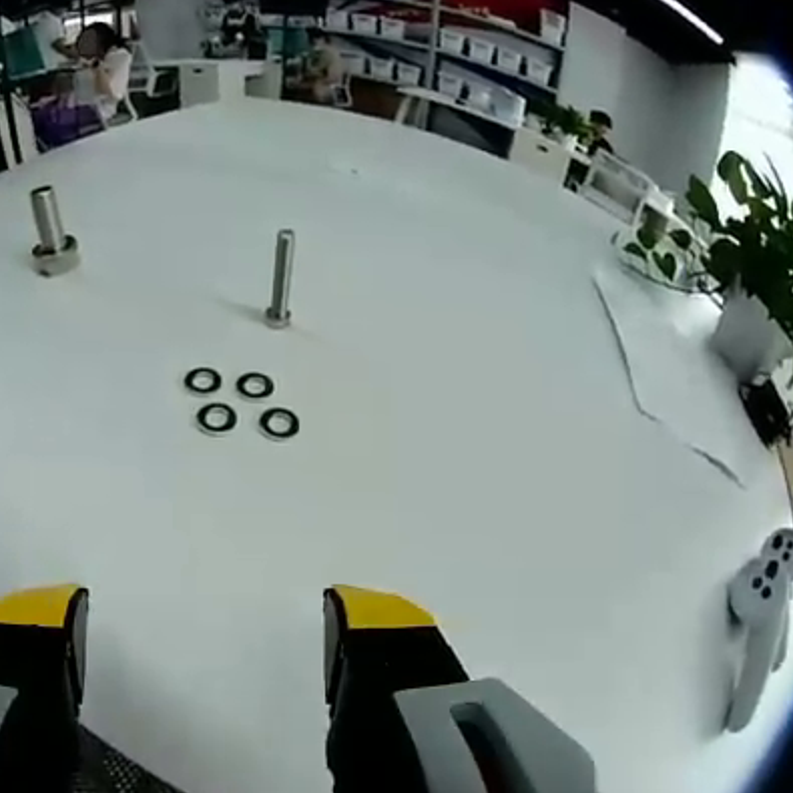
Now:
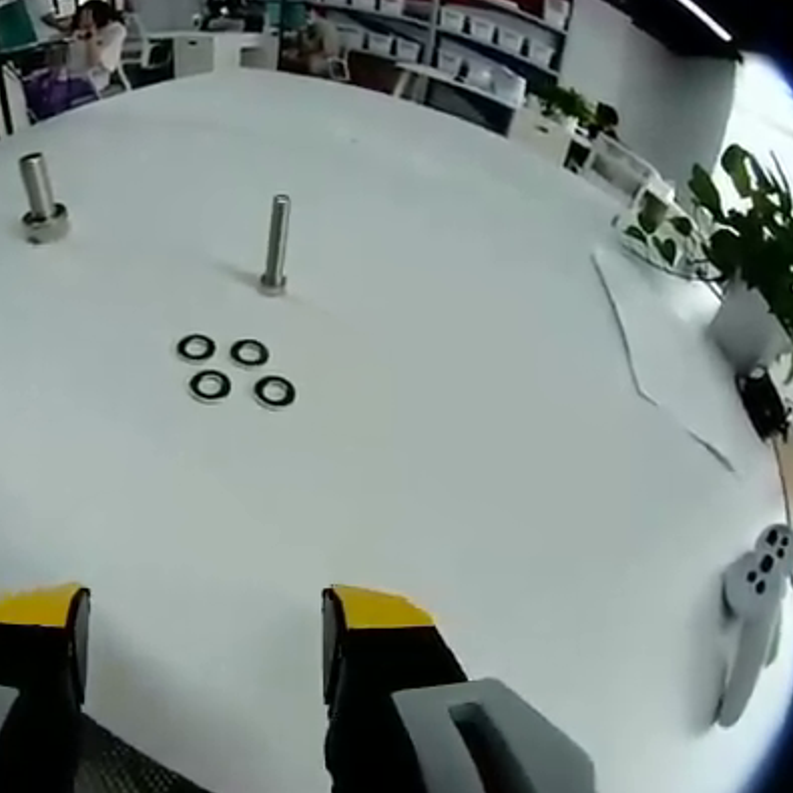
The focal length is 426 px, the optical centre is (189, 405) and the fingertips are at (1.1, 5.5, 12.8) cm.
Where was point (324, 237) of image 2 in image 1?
[327, 270]
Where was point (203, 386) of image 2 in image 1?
[210, 419]
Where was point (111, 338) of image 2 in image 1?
[119, 370]
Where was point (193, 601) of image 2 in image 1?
[195, 618]
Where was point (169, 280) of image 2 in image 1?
[176, 313]
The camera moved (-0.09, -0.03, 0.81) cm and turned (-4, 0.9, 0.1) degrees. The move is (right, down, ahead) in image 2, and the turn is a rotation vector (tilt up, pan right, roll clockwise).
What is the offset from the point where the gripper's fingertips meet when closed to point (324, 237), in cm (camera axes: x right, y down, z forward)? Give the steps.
In image 1: (327, 270)
Lens distortion: too large to triangulate
Estimated depth ≈ 28.6 cm
Right of the camera ≈ 10.0 cm
Down from the camera ≈ -12.4 cm
From the fingertips = (right, down, depth) − fingertips = (10.0, -12.4, 28.6) − (1.1, 5.5, 12.8) = (8.9, -17.9, 15.8) cm
Would the fingertips close on that exact spot? no
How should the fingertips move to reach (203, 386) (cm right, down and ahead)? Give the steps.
In image 1: (210, 419)
Lens distortion: small
Corrected for the turn = (210, 419) rotated by (4, -0.9, -0.1) degrees = (203, 389)
Shift in y = 389 − 386 = 3 px, too small to triangulate
Estimated depth ≈ 20.4 cm
Right of the camera = (x − centre x) × depth ÷ focal length = (203 − 189) × 20.4 ÷ 426 = 0.7 cm
Down from the camera = (y − centre y) × depth ÷ focal length = (386 − 405) × 20.4 ÷ 426 = -0.9 cm
From the fingertips = (right, down, depth) − fingertips = (0.7, -0.9, 20.4) − (1.1, 5.5, 12.8) = (-0.4, -6.4, 7.6) cm
Would the fingertips close on that exact spot? no
